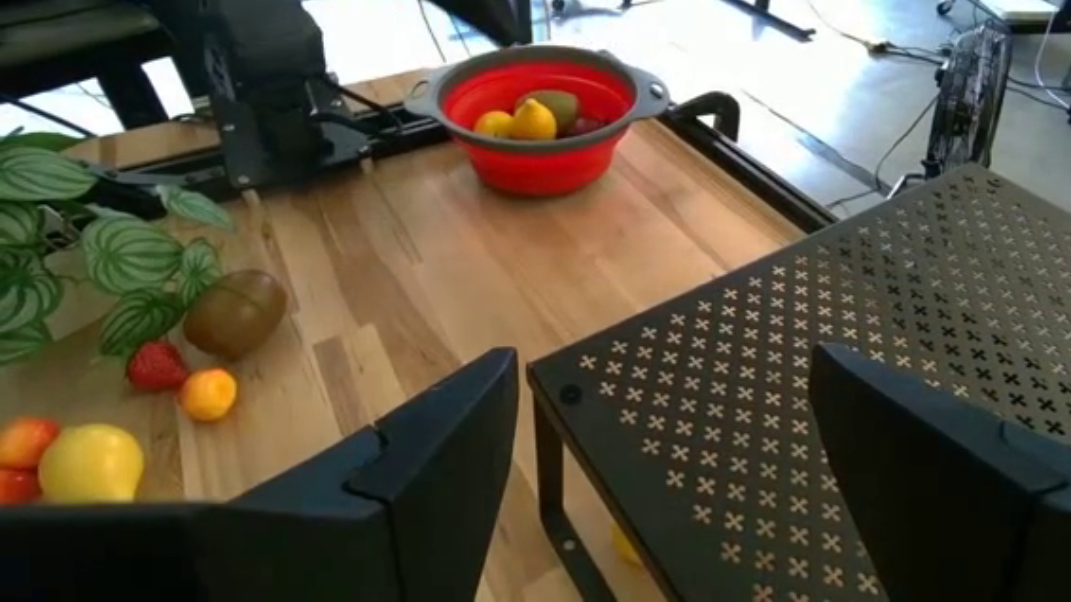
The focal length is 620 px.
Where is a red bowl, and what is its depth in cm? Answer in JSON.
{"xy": [526, 167], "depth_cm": 53.9}
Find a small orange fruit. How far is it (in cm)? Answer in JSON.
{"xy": [209, 390], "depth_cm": 38.8}
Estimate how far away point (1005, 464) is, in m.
0.063
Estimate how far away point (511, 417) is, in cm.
10.0
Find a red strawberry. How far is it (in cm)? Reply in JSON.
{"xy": [158, 371], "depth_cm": 40.3}
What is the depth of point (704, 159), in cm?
64.4
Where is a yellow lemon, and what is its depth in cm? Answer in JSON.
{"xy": [532, 118], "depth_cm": 58.4}
